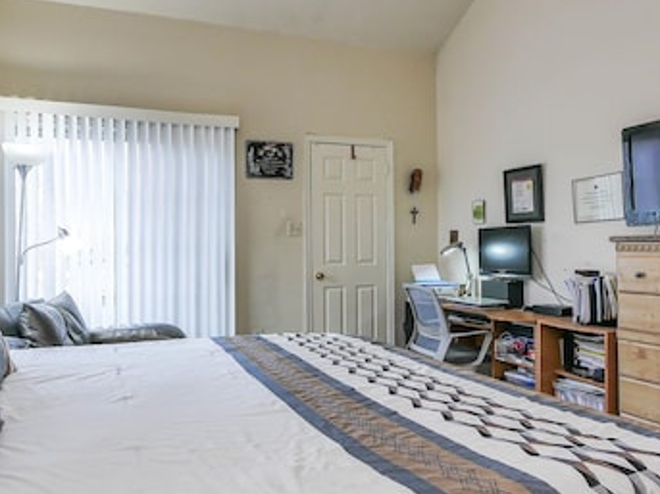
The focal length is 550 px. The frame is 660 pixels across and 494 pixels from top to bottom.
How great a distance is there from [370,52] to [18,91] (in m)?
2.75

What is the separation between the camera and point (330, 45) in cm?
460

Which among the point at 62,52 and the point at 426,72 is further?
the point at 426,72

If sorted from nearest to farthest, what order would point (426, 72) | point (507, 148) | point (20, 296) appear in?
point (20, 296) < point (507, 148) < point (426, 72)

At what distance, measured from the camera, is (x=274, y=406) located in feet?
4.82

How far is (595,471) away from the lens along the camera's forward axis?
1020 millimetres

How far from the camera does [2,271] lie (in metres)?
3.54

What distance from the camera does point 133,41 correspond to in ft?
13.1

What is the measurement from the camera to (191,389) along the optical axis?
1652mm

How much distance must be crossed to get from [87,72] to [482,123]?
2.99 m

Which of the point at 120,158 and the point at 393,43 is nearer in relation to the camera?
the point at 120,158

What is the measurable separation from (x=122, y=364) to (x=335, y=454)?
46.9 inches

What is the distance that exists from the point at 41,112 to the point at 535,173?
3.40 metres

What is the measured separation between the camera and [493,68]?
430 centimetres

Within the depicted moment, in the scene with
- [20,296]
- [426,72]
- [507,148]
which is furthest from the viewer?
[426,72]

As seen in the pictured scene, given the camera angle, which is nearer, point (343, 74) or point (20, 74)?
point (20, 74)

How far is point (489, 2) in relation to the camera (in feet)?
14.2

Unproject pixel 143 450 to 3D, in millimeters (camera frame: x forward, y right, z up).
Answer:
(1109, -387, -422)

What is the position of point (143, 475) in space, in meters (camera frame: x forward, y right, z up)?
(0.98, -0.34, -0.42)

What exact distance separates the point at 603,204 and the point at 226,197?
2522mm

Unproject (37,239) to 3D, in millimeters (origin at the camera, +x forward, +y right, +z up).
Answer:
(3639, -1990, 52)

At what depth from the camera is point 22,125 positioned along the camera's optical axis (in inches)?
144

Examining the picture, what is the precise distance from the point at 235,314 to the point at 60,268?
128 cm
